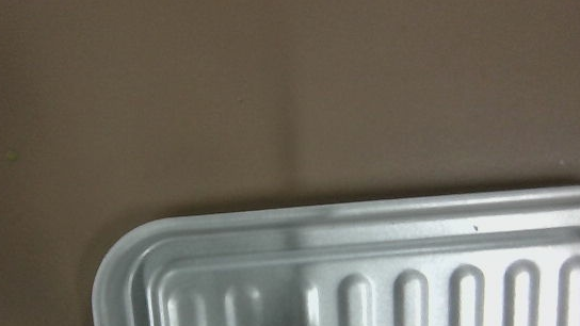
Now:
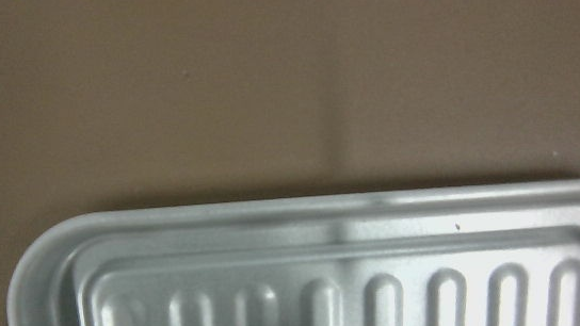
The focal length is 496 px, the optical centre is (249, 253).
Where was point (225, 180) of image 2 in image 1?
[273, 190]
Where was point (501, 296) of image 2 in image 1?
[516, 289]
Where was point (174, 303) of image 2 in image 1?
[229, 296]
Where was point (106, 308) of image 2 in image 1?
[170, 300]
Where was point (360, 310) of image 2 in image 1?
[391, 302]
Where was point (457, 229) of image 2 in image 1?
[476, 230]
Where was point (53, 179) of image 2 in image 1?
[128, 191]
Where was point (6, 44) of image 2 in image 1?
[92, 78]
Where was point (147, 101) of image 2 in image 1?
[207, 124]
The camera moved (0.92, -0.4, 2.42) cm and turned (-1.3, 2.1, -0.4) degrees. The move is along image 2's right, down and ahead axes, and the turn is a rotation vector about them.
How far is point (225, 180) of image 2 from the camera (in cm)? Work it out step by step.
Same point in image 1: (273, 190)
Lens distortion: small
With the camera's turn undone = (273, 190) rotated by (1.3, -2.1, 0.4) degrees = (255, 179)
Disparity in x = 255 - 225 = 30 px
Pixels from centre = 255 - 249 = 6 px
Depth = (focal length * move right - pixels from centre * move ahead) / disparity = (496 * 0.92 - 6 * 2.42) / 30 = (456.32 - 14.52) / 30 = 441.8 / 30 = 14.7 cm
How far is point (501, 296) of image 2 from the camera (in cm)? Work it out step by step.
Same point in image 1: (516, 289)
Lens distortion: small
With the camera's turn undone = (516, 289) rotated by (1.3, -2.1, 0.4) degrees = (492, 279)
Disparity in y = 279 - 296 = -17 px
Pixels from centre = 279 - 253 = 26 px
Depth = (focal length * move down - pixels from centre * move ahead) / disparity = (496 * (-0.4) - 26 * 2.42) / (-17) = (-198.4 - 62.92) / (-17) = -261.32 / (-17) = 15.4 cm
